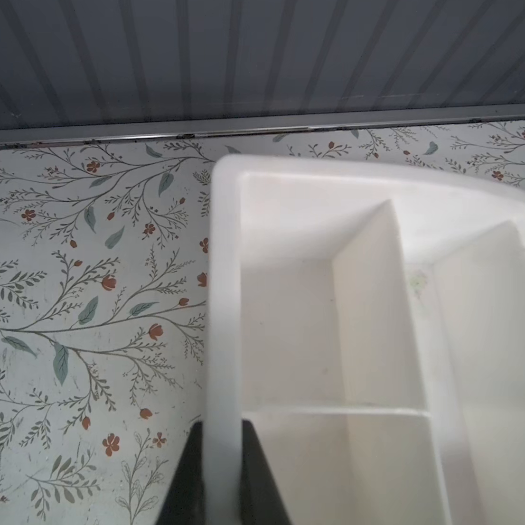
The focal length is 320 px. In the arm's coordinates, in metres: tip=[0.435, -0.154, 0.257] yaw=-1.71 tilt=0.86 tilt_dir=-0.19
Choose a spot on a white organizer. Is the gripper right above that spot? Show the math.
White organizer: pixel (395, 405)
Where the gripper would land: (219, 434)
Error right in the image ≈ 0.075 m
Error up in the image ≈ 0.006 m
Image right, in the arm's axes = (cos(yaw), sin(yaw)) = (cos(-1.71), sin(-1.71)) = (-0.139, -0.990)
Image up, in the arm's axes = (-sin(yaw), cos(yaw)) = (0.990, -0.139)
Move = error right × image right + error up × image up = 0.075 × (-0.139, -0.990) + 0.006 × (0.990, -0.139) = (-0.004, -0.075) m
Goal = tip + move = (0.435, -0.154) + (-0.004, -0.075) = (0.431, -0.229) m
Length of the move = √((-0.004)² + (-0.075)²) = 0.075 m
Lined up (within 0.02 m)? 0.075 ≥ 0.02, so no
